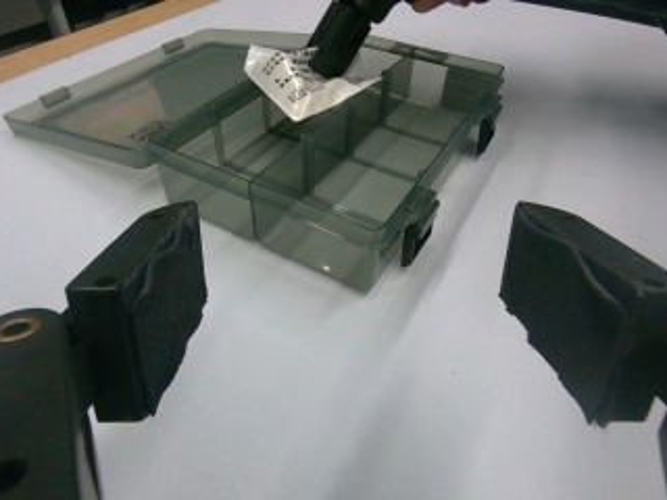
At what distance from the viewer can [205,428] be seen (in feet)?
0.532

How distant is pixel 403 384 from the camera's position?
179 mm

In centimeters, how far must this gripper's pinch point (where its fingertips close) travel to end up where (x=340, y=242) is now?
8.6

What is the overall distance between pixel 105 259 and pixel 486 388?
0.151m

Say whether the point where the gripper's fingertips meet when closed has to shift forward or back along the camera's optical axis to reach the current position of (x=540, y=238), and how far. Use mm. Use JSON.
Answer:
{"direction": "back", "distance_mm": 19}

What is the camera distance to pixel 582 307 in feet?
0.271

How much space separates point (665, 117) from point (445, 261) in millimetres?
259

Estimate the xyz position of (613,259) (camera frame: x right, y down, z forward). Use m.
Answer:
(0.049, 0.002, 0.081)

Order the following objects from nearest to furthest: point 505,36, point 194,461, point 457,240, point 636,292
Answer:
point 636,292
point 194,461
point 457,240
point 505,36

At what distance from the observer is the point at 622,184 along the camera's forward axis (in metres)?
0.284

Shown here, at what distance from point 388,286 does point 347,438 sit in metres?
0.076

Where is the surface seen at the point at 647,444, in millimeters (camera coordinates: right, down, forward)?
(114, 71, 166)

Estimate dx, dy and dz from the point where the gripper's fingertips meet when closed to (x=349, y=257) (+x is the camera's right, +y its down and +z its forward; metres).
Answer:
(0.000, 0.001, 0.089)

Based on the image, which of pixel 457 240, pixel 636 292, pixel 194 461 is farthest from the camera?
pixel 457 240

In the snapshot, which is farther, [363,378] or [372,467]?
[363,378]

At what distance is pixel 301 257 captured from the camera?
0.715 feet

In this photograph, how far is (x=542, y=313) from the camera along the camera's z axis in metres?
0.093

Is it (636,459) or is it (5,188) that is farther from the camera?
(5,188)

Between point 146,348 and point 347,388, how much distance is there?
0.112 m

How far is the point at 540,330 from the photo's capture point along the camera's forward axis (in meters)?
0.095

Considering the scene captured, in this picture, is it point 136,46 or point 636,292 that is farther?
point 136,46

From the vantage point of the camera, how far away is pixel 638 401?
0.079 metres

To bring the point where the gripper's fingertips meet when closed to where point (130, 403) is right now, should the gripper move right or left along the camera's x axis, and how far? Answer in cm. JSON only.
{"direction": "left", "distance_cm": 4.2}

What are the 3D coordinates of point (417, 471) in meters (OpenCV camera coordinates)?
(0.029, 0.076, 0.155)

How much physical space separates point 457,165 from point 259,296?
0.159 metres

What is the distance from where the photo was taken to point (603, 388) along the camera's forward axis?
0.079 meters

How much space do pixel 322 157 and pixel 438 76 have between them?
4.95 inches
